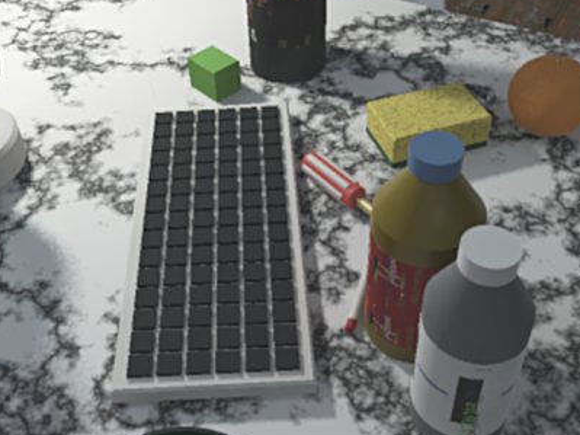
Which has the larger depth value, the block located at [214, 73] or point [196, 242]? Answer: The block located at [214, 73]
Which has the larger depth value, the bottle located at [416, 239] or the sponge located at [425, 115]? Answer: The sponge
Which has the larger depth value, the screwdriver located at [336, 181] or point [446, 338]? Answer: The screwdriver located at [336, 181]
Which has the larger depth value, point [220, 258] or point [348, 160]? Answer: Point [348, 160]
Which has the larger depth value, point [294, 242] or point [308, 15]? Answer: Point [308, 15]
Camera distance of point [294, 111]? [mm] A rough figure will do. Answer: 733 millimeters
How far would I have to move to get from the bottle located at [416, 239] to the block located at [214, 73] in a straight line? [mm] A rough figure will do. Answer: 333 millimeters
